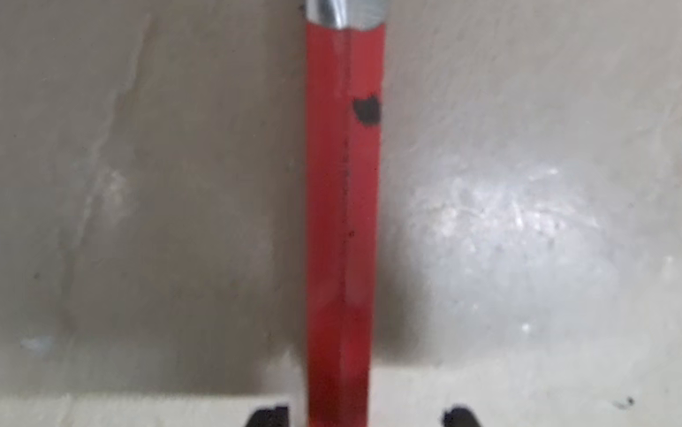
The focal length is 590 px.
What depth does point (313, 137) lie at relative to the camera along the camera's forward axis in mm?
81

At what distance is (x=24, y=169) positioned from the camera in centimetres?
8.8

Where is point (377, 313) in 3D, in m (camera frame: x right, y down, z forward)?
(0.006, 0.015, 0.106)

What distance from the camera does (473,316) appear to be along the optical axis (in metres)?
0.108

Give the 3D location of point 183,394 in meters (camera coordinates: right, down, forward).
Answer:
(-0.027, 0.028, 0.110)

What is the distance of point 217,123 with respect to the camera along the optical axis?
0.087 meters

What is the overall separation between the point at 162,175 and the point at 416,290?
0.045m

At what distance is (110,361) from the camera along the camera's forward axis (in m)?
0.105

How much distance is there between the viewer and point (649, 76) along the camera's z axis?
0.291 feet

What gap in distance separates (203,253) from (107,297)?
0.017 m

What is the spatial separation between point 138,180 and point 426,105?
44 mm

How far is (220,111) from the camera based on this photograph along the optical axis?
0.282 ft

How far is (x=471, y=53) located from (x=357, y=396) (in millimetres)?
55

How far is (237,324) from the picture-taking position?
0.341 ft

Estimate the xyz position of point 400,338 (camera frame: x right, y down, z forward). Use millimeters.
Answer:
(11, 19, 109)

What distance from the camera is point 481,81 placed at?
87mm

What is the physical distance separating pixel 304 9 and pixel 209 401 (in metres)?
0.067

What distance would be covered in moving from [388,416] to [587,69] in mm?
69
